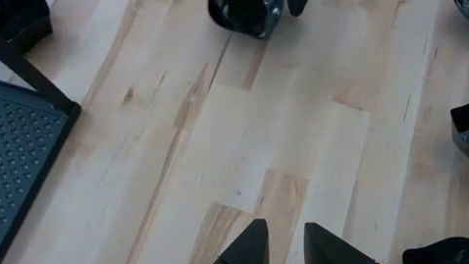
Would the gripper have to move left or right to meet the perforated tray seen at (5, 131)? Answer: Easy: left.
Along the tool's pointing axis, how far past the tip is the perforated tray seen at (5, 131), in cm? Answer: Estimated 24 cm.
